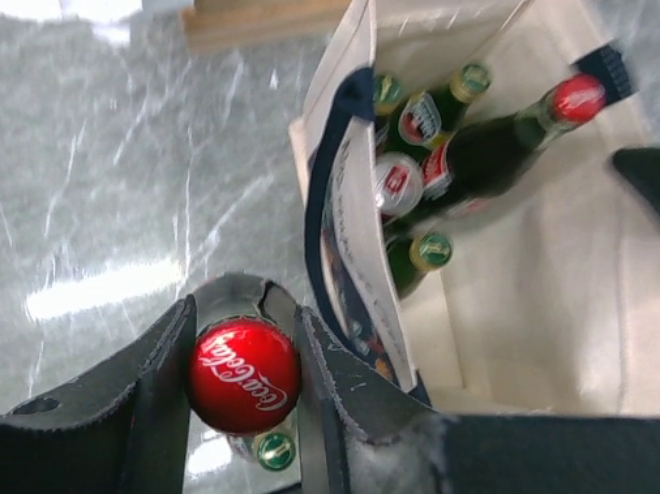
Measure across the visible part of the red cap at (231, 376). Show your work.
True size ≈ 1.9 cm
Endpoints: (189, 376), (299, 376)
Size in the image = 299 - 189 = 110 px
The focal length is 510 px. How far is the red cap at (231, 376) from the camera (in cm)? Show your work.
Depth = focal length × true size / size in the image = 510 × 1.9 / 110 = 8.8 cm
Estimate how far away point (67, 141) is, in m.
0.537
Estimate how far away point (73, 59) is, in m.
0.551
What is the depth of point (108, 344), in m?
0.511
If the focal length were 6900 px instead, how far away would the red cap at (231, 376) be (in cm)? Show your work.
Depth = focal length × true size / size in the image = 6900 × 1.9 / 110 = 119.2 cm
